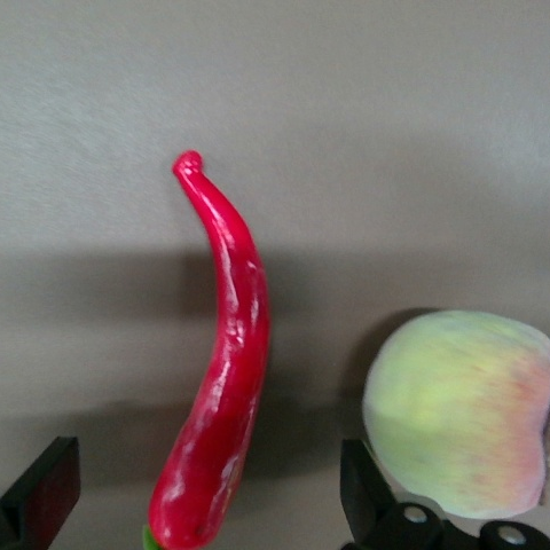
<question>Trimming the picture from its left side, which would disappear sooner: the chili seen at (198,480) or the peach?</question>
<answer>The chili.</answer>
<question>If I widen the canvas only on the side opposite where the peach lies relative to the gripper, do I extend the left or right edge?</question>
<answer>Left.</answer>
